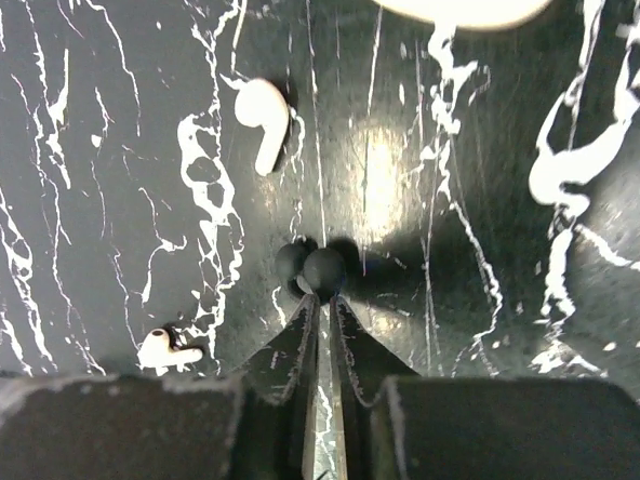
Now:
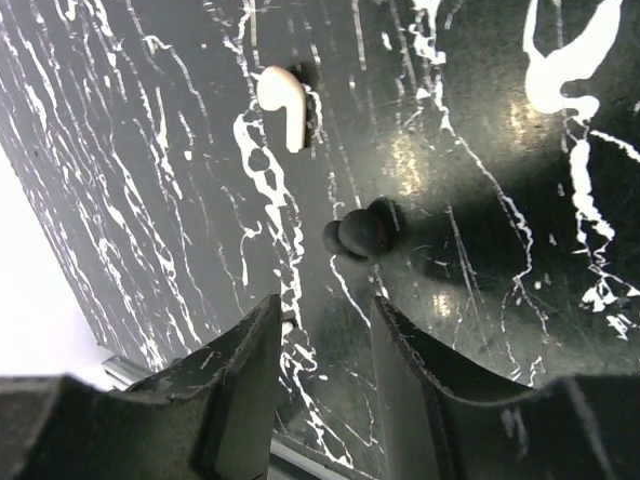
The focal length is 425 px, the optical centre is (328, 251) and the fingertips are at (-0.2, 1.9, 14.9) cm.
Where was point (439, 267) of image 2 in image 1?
[401, 316]
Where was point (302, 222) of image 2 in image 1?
[245, 246]
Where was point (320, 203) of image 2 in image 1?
[275, 232]
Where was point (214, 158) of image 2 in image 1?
[137, 154]
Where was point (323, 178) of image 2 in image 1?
[287, 208]
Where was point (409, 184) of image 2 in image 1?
[389, 234]
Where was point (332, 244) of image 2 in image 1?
[280, 277]
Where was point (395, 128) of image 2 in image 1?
[388, 177]
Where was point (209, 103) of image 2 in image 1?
[146, 90]
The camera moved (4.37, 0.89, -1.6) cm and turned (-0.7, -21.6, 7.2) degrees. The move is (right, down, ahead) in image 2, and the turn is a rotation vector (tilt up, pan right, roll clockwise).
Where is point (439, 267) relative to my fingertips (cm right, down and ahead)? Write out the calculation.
Match in image 1: (401, 316)
Lens distortion: small
With the camera's turn undone = (401, 316) rotated by (0.7, 21.6, -7.2) degrees = (595, 298)
Parallax in x = 595 - 439 = 156 px
Pixels from centre = 595 - 328 = 267 px
Depth = (focal length · move right - pixels from centre · move ahead) / parallax = (425 · 4.37 - 267 · (-1.6)) / 156 = (1857.25 - (-427.2)) / 156 = 2284.45 / 156 = 14.6 cm
Right of the camera = (x - centre x) · depth / focal length = (439 - 328) · 14.6 / 425 = 3.8 cm
Down from the camera = (y - centre y) · depth / focal length = (267 - 251) · 14.6 / 425 = 0.5 cm
Offset = (right, down, depth) - fingertips = (3.8, 0.5, 14.6) - (-0.2, 1.9, 14.9) = (4.0, -1.4, -0.3) cm
Would closing now pinch that exact spot? maybe
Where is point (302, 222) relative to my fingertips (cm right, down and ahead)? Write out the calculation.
Match in image 1: (245, 246)
Lens distortion: small
With the camera's turn undone = (245, 246) rotated by (0.7, 21.6, -7.2) degrees = (406, 241)
Parallax in x = 406 - 302 = 104 px
Pixels from centre = 406 - 328 = 78 px
Depth = (focal length · move right - pixels from centre · move ahead) / parallax = (425 · 4.37 - 78 · (-1.6)) / 104 = (1857.25 - (-124.8)) / 104 = 1982.05 / 104 = 19.1 cm
Right of the camera = (x - centre x) · depth / focal length = (302 - 328) · 19.1 / 425 = -1.2 cm
Down from the camera = (y - centre y) · depth / focal length = (222 - 251) · 19.1 / 425 = -1.3 cm
Offset = (right, down, depth) - fingertips = (-1.2, -1.3, 19.1) - (-0.2, 1.9, 14.9) = (-1.0, -3.2, 4.2) cm
Would closing now pinch that exact spot? no
